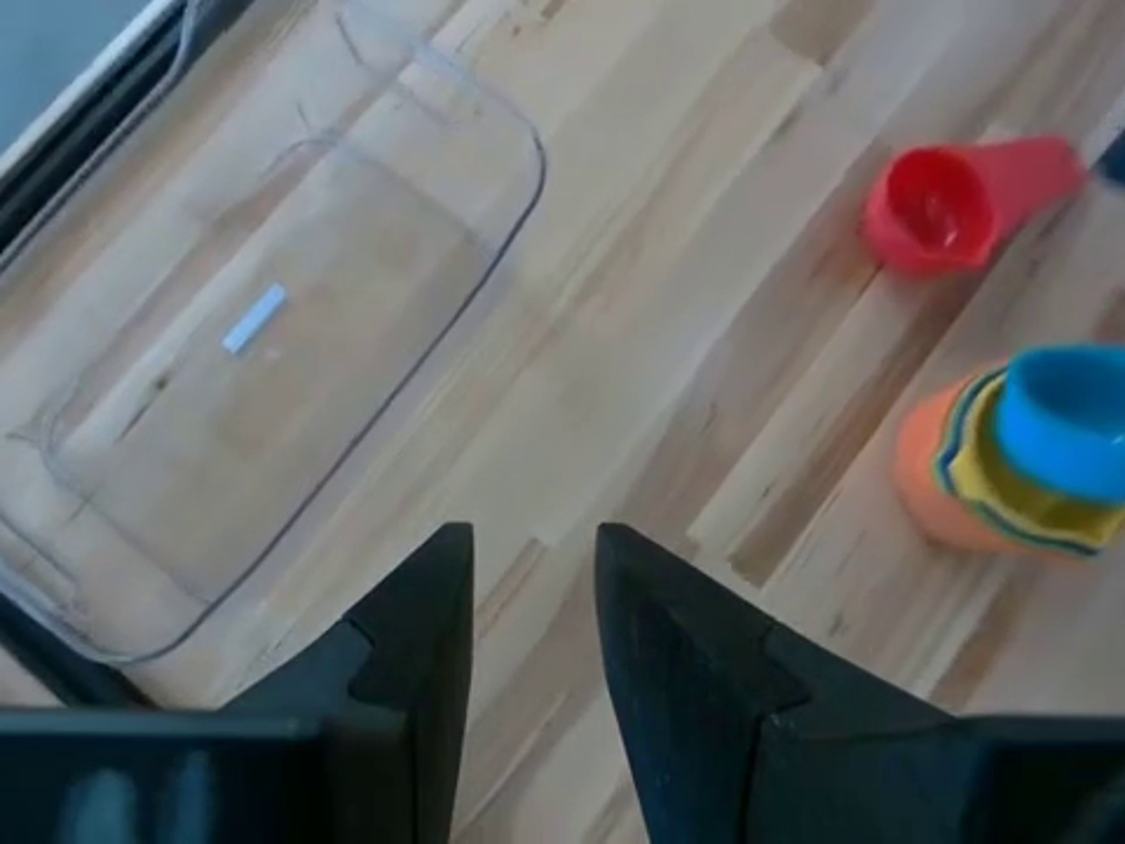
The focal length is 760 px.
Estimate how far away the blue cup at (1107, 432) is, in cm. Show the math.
Physical span ≈ 5.9 cm
Opposite edges: (1107, 348), (1107, 502)
Span in the image = 502 − 348 = 154 px
Distance = focal length × physical span / span in the image = 760 × 5.9 / 154 = 29.1 cm
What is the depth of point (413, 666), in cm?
6.5
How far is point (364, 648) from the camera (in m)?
0.07
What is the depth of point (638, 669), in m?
0.09
